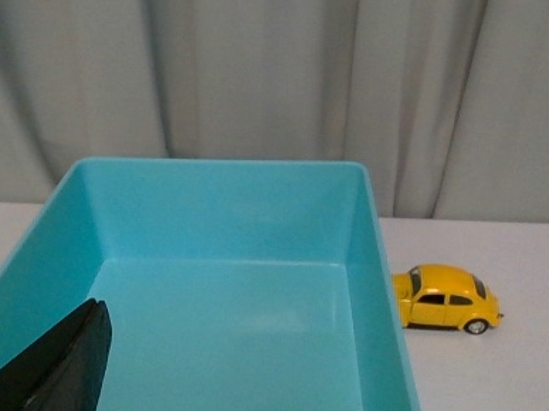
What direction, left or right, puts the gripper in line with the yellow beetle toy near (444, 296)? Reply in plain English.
Relative to the end effector, the yellow beetle toy near (444, 296) falls on the right.
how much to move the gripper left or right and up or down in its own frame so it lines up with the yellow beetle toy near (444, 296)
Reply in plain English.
The sideways and vertical offset from the gripper's axis to the yellow beetle toy near (444, 296) is 12.0 cm right and 22.2 cm down.
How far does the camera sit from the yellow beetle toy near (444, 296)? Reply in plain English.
From where the picture was taken, the yellow beetle toy near (444, 296) is about 43.5 cm away.
